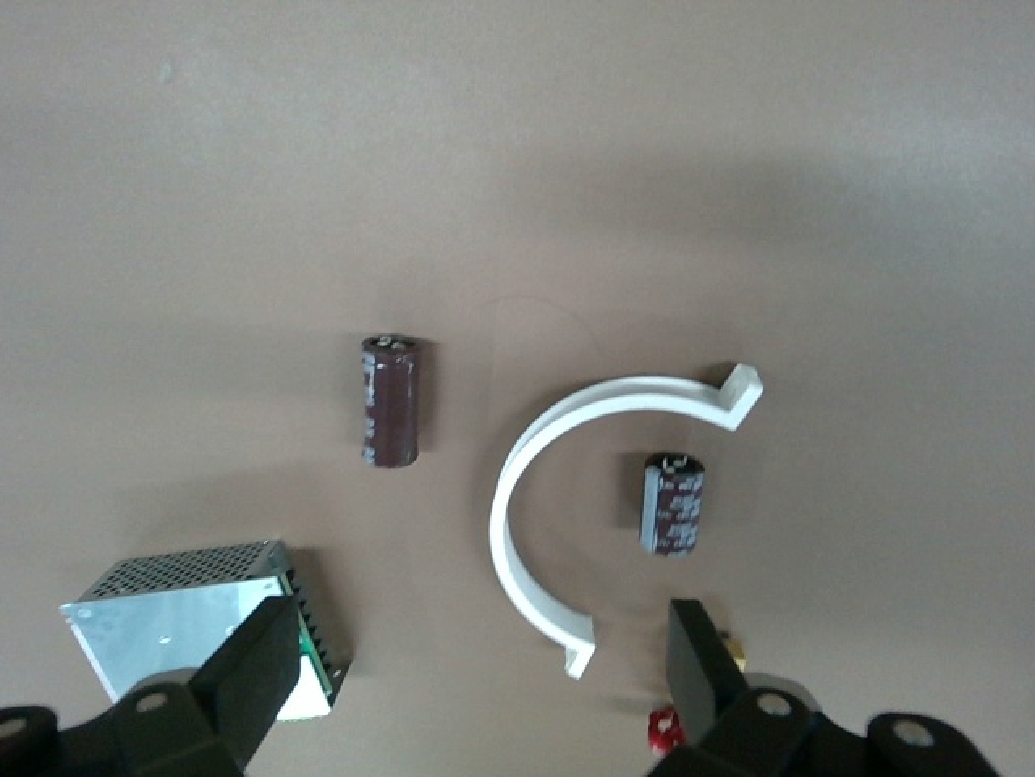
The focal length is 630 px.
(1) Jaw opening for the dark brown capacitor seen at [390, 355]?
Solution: 2.5 centimeters.
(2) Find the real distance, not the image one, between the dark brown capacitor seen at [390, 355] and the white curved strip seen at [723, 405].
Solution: 16.1 centimeters.
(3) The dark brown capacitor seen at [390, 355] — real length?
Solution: 6.5 centimeters.
